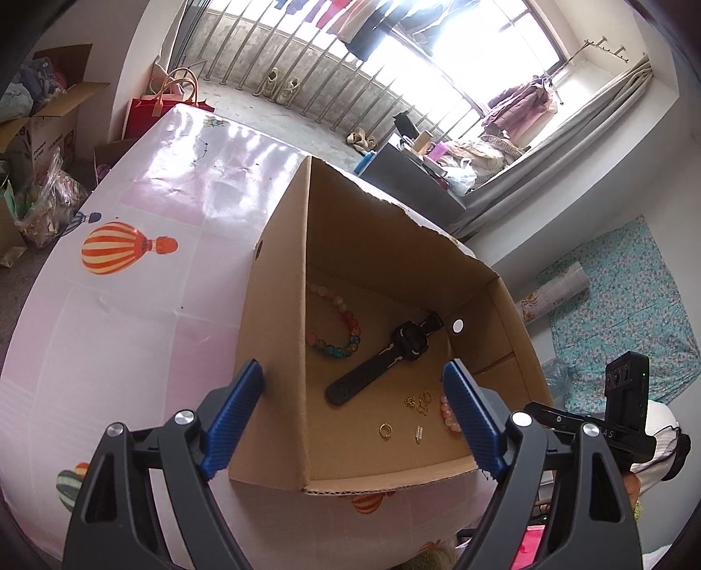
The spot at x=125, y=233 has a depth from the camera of 0.177 meters.
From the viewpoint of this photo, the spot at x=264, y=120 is 1.504 meters away.
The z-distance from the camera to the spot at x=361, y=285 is 0.317 meters.
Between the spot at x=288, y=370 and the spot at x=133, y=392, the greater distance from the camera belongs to the spot at x=133, y=392.
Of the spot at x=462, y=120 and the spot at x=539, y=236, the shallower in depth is the spot at x=539, y=236.
